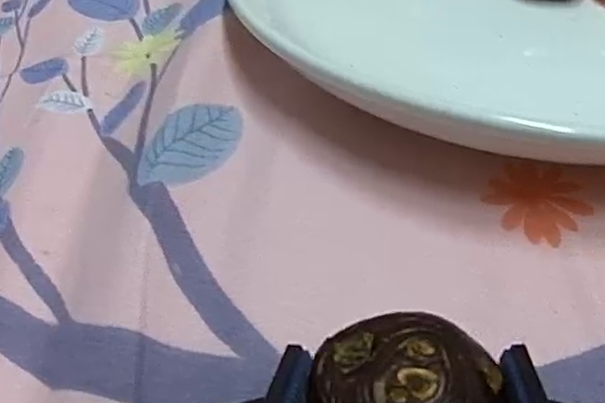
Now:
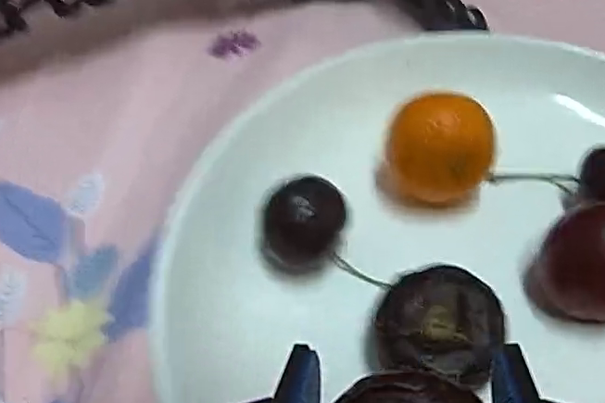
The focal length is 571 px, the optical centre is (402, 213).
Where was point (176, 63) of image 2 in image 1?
out of view
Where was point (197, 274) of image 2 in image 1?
out of view
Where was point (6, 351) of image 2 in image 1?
[87, 73]
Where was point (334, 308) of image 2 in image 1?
[356, 2]
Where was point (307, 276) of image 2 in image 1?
out of view
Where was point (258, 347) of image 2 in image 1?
[301, 18]
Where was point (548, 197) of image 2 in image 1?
out of view
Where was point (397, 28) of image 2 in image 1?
out of view
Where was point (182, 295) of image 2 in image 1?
out of view
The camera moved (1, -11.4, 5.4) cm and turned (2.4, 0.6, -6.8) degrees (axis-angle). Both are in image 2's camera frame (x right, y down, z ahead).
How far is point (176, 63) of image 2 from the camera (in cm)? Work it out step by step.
In image 1: out of view, so can't triangulate
Depth ~ 26.8 cm
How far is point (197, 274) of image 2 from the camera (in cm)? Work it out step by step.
In image 1: out of view, so can't triangulate
Depth ~ 16.0 cm
